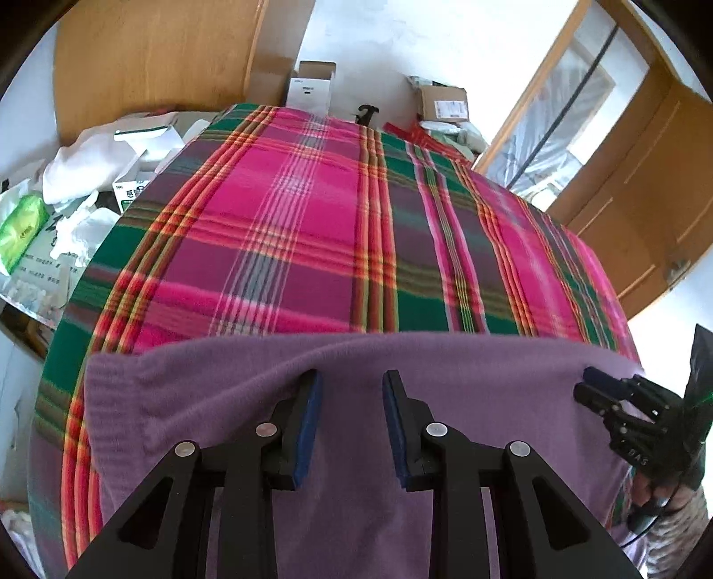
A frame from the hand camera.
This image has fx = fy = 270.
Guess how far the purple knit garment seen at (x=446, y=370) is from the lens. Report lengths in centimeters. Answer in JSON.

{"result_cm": 13.8}

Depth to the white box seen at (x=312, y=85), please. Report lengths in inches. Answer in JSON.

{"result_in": 31.4}

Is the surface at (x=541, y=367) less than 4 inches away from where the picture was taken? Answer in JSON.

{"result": false}

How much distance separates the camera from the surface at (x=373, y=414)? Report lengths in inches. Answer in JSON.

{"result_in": 4.6}

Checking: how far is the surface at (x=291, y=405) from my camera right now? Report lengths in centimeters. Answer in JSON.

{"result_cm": 9.0}

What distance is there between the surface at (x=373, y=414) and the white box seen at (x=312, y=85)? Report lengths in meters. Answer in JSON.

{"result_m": 1.142}

